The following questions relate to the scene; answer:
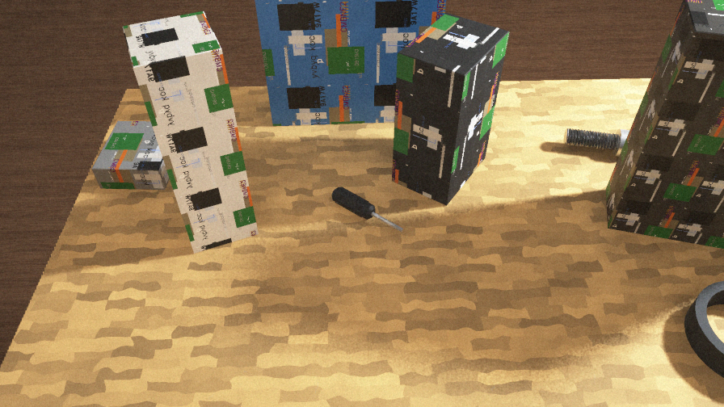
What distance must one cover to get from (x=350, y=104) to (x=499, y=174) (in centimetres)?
19.6

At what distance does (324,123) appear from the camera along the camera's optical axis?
2.339 ft

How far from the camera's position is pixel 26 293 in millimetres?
1482

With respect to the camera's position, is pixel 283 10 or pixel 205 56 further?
pixel 283 10

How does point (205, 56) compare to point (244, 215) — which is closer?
point (205, 56)

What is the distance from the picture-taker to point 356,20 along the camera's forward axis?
618mm

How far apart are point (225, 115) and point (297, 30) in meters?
0.191

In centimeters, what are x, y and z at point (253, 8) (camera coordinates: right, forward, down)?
(-48.7, 257.7, -87.4)

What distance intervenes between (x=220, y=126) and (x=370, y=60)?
235mm

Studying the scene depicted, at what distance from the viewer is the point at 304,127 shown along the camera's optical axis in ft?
2.332

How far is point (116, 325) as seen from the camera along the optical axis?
1.679 feet

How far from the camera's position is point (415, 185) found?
0.622m

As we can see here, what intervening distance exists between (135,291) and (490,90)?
1.300 feet

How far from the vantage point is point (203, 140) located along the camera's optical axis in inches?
19.10

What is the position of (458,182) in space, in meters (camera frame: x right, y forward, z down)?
(0.103, 0.615, -0.023)

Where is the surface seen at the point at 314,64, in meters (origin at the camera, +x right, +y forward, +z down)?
(-0.054, 0.653, -0.158)

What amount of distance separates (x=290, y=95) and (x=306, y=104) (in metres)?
0.023

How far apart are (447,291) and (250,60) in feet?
6.293

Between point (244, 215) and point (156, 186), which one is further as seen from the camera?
point (156, 186)

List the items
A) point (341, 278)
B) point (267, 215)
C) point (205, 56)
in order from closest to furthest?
point (205, 56)
point (341, 278)
point (267, 215)

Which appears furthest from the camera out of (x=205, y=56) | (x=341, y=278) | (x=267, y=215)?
(x=267, y=215)

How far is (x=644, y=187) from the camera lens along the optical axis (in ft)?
1.782

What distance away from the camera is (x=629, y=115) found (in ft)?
2.383
